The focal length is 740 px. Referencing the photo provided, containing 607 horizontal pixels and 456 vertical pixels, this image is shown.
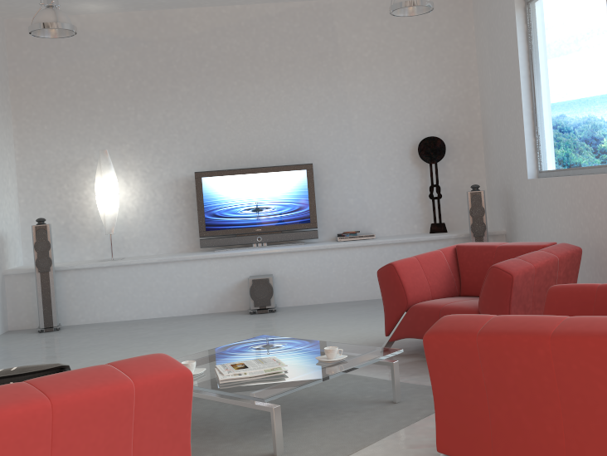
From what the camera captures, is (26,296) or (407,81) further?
(407,81)

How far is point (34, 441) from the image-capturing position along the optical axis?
7.19 ft

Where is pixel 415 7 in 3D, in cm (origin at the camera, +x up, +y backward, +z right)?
(192, -632, 98)

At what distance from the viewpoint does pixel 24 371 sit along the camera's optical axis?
8.14 ft

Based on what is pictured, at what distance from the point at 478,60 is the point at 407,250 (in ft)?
8.09

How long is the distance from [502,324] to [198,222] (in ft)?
19.8

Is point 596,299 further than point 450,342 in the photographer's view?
Yes

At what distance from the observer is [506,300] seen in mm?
4584

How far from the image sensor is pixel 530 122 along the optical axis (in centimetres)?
726

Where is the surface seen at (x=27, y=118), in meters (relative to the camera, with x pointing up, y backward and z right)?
(1.27, -8.57, -3.19)

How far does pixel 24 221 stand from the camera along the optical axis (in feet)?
28.3

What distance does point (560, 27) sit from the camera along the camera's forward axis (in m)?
6.43

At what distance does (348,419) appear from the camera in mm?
3946

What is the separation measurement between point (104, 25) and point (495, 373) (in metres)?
7.18

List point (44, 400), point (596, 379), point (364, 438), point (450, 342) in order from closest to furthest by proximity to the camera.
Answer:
point (44, 400) < point (596, 379) < point (450, 342) < point (364, 438)

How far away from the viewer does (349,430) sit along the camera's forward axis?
378 cm

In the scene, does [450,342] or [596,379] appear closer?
[596,379]

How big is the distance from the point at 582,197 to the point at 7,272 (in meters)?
5.86

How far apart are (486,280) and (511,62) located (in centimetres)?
358

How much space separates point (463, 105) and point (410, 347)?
4084 mm

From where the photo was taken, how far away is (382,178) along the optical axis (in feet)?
28.7

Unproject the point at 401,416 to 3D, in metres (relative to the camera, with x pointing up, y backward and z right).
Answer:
(-1.00, -3.94, 0.52)

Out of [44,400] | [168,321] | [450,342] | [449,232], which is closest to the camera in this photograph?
[44,400]
